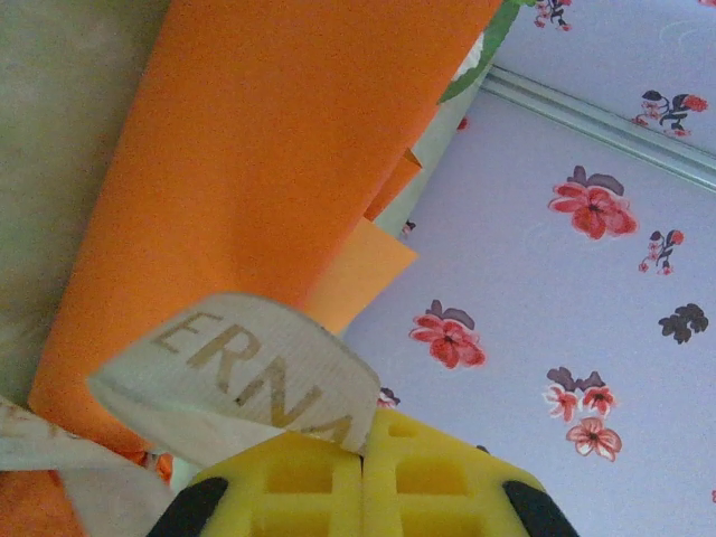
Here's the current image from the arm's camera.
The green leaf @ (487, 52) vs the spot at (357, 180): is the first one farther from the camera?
Yes
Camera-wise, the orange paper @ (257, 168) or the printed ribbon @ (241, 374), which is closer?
The printed ribbon
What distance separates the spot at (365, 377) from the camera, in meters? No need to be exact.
0.07 meters
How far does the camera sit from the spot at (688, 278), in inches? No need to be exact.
23 inches
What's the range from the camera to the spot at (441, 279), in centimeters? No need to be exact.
66 centimeters
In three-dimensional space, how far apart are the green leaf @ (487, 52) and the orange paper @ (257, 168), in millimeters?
98 millimeters
